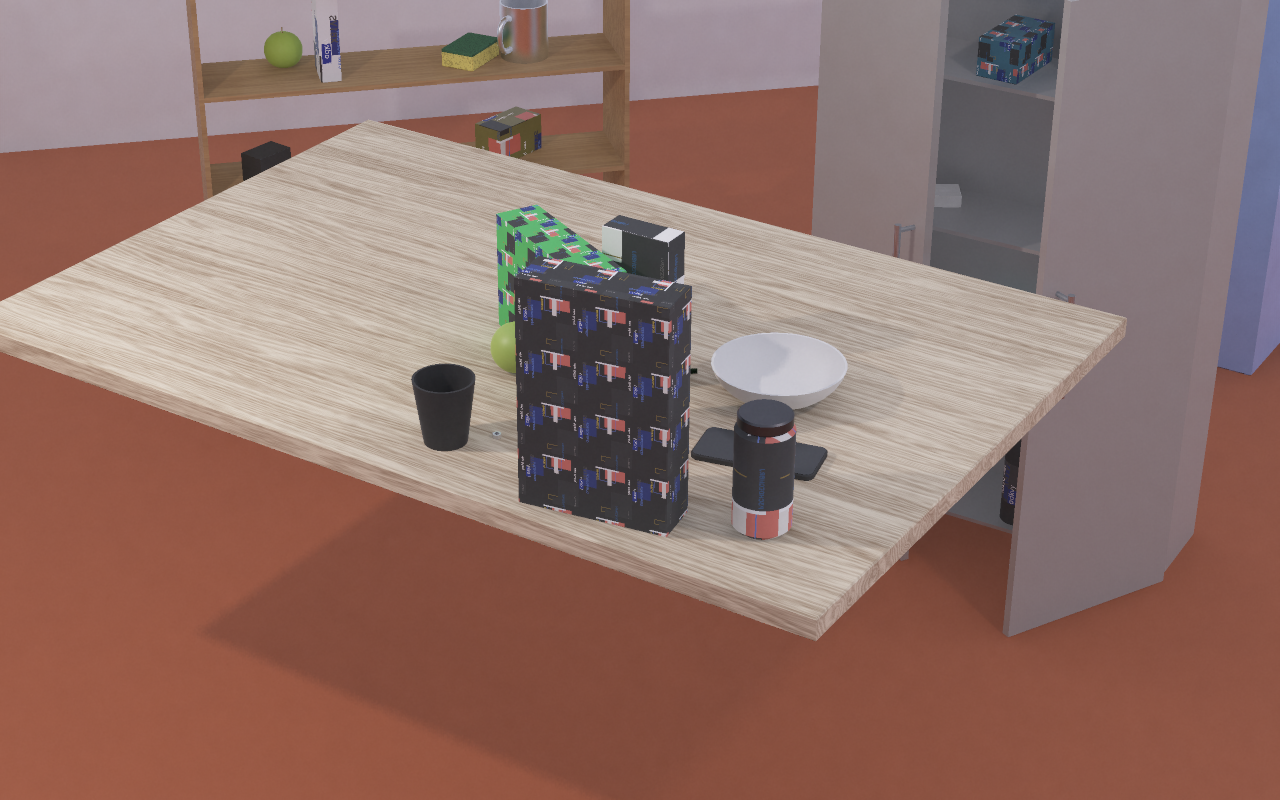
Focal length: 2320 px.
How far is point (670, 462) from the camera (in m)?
2.513
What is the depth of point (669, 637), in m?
3.641
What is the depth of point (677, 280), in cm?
284.7
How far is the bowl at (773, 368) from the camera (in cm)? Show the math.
Physical size ≈ 16.3 cm
Edge pixels: (711, 361), (843, 377)
Size in pixels = sqrt((843 - 711)^2 + (377 - 361)^2) = 133 px
Distance = focal length * physical size / size in pixels = 2320 * 16.3 / 133 = 284.3 cm
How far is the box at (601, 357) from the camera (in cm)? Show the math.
Physical size ≈ 29.0 cm
Edge pixels: (598, 520), (603, 268)
Size in pixels = sqrt((603 - 598)^2 + (520 - 268)^2) = 252 px
Distance = focal length * physical size / size in pixels = 2320 * 29.0 / 252 = 267.0 cm
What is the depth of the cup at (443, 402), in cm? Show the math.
Physical size ≈ 10.5 cm
Edge pixels: (443, 363), (443, 450)
Size in pixels = 450 - 363 = 87 px
Distance = focal length * physical size / size in pixels = 2320 * 10.5 / 87 = 280.0 cm
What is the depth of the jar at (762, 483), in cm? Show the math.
Physical size ≈ 15.5 cm
Edge pixels: (761, 539), (765, 399)
Size in pixels = sqrt((765 - 761)^2 + (539 - 399)^2) = 140 px
Distance = focal length * physical size / size in pixels = 2320 * 15.5 / 140 = 256.9 cm
